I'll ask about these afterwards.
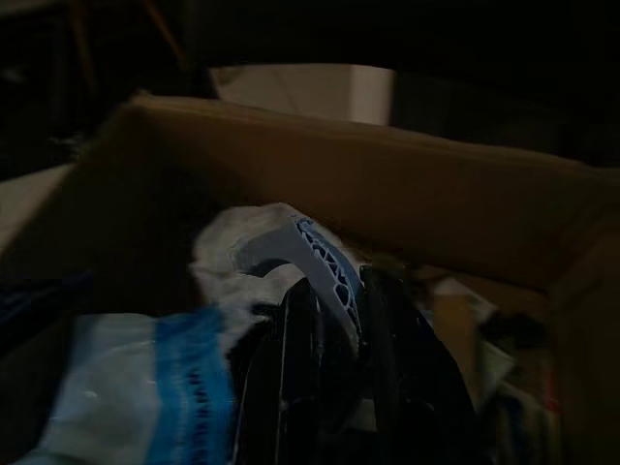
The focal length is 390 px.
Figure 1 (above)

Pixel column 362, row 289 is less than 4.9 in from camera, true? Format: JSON {"result": true}
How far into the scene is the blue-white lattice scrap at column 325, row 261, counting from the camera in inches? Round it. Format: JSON {"result_in": 4}
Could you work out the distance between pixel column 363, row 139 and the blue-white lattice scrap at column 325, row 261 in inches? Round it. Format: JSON {"result_in": 8}
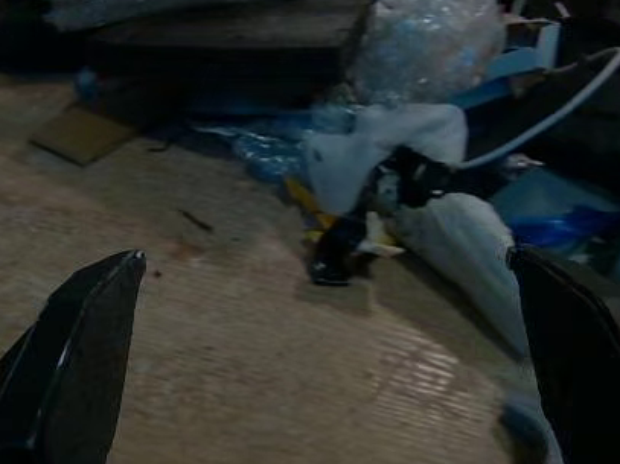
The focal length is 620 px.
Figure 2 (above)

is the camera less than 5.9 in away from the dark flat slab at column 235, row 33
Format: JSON {"result": false}
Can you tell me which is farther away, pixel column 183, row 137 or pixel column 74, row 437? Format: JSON {"result": "pixel column 183, row 137"}
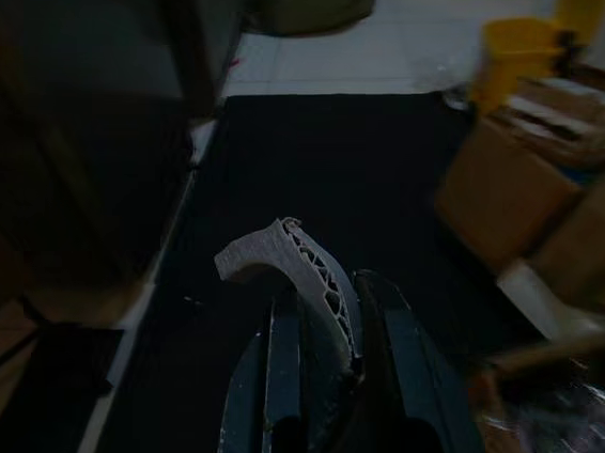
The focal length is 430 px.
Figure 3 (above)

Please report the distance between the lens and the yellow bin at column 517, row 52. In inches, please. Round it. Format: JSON {"result_in": 42}
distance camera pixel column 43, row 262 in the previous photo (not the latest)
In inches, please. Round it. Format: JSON {"result_in": 10}
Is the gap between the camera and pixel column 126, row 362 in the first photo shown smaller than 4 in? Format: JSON {"result": false}
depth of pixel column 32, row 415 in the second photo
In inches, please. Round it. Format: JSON {"result_in": 3}
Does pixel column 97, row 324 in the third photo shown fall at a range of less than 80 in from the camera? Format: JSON {"result": true}
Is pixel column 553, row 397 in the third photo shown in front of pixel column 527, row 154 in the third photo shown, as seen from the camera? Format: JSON {"result": true}
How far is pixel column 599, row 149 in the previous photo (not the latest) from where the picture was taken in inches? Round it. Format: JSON {"result_in": 12}
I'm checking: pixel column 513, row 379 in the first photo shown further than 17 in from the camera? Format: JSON {"result": false}
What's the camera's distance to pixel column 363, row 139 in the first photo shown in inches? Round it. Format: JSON {"result_in": 11}
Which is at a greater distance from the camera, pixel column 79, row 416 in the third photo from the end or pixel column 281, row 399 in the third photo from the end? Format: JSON {"result": "pixel column 79, row 416 in the third photo from the end"}
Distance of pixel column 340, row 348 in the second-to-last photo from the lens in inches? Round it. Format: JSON {"result_in": 10}
